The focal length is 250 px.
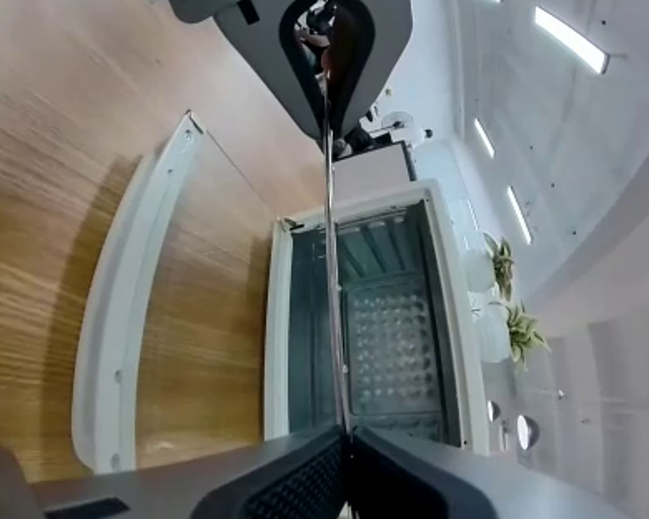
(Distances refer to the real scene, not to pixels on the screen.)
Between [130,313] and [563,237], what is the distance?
5104 millimetres

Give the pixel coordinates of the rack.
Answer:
[330, 263]

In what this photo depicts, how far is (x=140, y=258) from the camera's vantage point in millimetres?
165

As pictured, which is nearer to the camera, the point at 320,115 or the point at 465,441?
the point at 320,115

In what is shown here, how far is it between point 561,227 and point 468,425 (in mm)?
4905

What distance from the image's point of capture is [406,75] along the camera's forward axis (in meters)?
4.934

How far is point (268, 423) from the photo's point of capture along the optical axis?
0.844ft

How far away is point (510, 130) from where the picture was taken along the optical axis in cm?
428.8

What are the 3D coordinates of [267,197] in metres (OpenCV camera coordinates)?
(-0.098, -0.108, 0.435)

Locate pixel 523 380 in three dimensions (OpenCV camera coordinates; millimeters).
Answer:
(4334, 2494, 4060)

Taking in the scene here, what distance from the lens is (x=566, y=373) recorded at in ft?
9.195

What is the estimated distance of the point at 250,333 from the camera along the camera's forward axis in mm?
312

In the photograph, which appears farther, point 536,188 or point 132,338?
point 536,188

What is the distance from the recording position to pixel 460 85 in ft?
16.209

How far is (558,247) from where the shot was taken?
10.927 ft

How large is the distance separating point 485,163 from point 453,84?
200.6cm

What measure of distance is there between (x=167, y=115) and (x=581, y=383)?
5.044m

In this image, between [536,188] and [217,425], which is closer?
[217,425]
